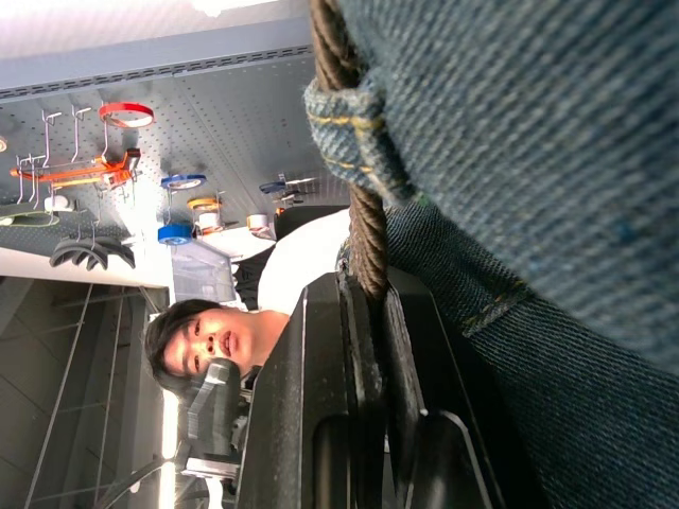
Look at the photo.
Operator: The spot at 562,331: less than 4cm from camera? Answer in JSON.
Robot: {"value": false}
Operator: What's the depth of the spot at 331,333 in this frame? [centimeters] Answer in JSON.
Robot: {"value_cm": 6.6}
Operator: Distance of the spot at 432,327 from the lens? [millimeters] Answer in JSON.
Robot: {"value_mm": 67}
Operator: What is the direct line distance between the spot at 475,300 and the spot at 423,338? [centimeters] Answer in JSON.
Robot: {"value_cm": 4.1}
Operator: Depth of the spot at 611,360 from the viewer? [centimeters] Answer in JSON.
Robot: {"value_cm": 7.9}
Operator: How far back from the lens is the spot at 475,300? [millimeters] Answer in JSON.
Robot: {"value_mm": 101}
